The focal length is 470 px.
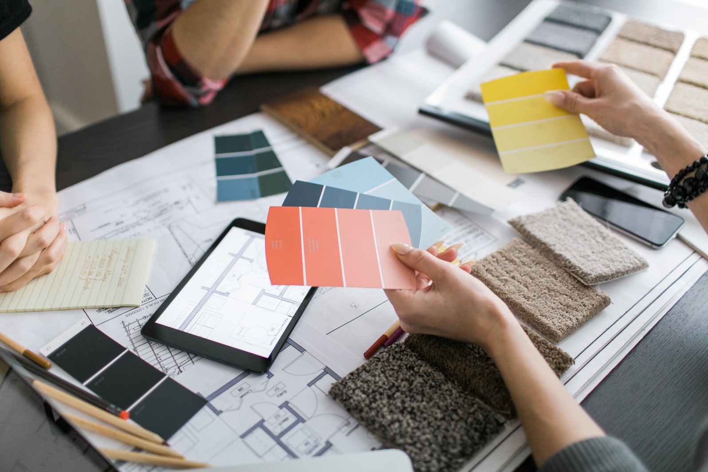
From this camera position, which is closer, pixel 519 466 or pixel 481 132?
pixel 519 466

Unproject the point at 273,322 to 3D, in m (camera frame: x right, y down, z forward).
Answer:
(-0.11, 0.12, 0.65)

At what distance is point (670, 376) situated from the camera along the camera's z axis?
631 mm

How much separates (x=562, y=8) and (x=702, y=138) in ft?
1.84

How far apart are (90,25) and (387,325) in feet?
5.48

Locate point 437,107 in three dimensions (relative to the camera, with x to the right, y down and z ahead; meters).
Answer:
(0.18, -0.28, 1.01)

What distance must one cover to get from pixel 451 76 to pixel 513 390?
775 mm

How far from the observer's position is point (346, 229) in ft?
2.05

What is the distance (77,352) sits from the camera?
61 centimetres

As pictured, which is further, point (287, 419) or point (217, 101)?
point (217, 101)

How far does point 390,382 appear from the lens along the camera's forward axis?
564mm

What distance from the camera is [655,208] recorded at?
34.0 inches

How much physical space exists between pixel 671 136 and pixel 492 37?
2.14 ft

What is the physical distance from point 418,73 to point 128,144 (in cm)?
72

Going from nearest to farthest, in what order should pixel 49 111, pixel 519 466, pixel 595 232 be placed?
pixel 519 466
pixel 595 232
pixel 49 111

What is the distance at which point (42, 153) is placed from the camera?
84 cm

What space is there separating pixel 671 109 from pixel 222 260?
2.94 feet

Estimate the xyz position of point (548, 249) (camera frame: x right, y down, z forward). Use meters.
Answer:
(0.31, 0.02, 0.74)

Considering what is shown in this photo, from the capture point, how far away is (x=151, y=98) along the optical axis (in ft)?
3.88

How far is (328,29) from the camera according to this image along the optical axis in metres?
1.22

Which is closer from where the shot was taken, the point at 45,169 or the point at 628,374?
the point at 628,374

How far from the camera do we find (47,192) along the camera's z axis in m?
0.79

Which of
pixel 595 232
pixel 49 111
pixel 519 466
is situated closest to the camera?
pixel 519 466
